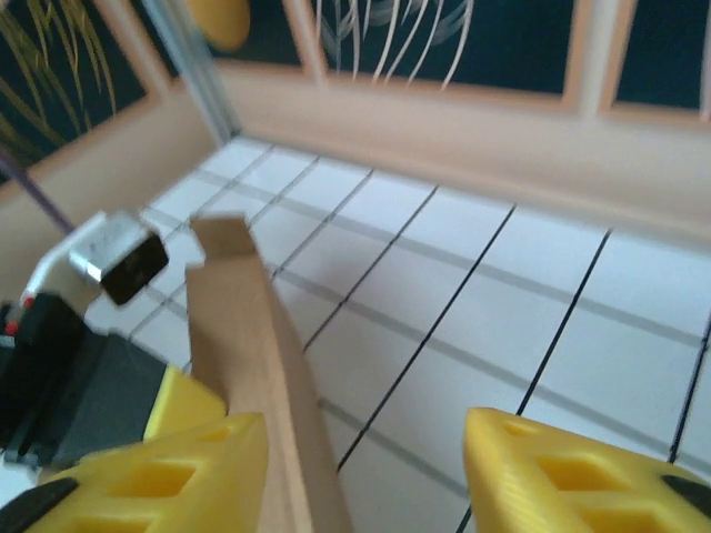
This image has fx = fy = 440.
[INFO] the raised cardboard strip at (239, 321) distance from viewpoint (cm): 26.0
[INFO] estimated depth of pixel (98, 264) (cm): 22.5
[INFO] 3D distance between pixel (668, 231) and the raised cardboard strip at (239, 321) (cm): 41.9
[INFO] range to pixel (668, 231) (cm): 42.8
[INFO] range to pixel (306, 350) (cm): 43.1
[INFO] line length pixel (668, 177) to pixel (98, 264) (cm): 47.4
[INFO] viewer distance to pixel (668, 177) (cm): 41.0
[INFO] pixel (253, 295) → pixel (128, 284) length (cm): 7.1
